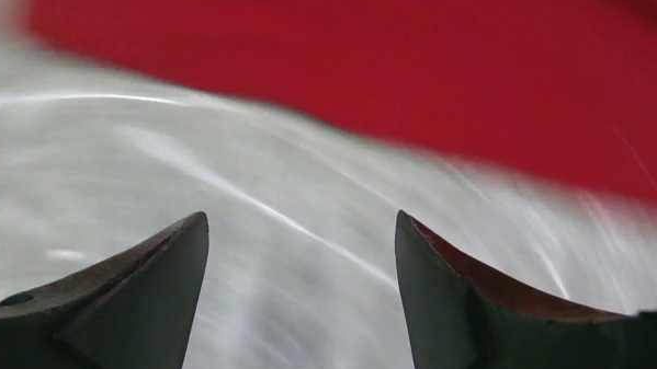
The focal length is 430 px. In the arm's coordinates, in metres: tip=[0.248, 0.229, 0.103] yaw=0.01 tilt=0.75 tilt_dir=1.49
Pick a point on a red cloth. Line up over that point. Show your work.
Red cloth: at (487, 35)
Where the gripper would land: (293, 182)
Offset right in the picture ≈ 0.106 m
Offset up in the picture ≈ 0.080 m
Picture right, in the arm's axes = (cos(yaw), sin(yaw)) = (cos(0.01), sin(0.01)) = (1.000, 0.010)
Picture up, in the arm's axes = (-sin(yaw), cos(yaw)) = (-0.010, 1.000)
Move = offset right × picture right + offset up × picture up = 0.106 × (1.000, 0.010) + 0.080 × (-0.010, 1.000) = (0.105, 0.081) m
Goal = tip + move = (0.248, 0.229) + (0.105, 0.081) = (0.353, 0.310) m
Distance to move = √(0.105² + 0.081²) = 0.133 m
Lined up before moving (within 0.02 m)? 0.133 ≥ 0.02, so no
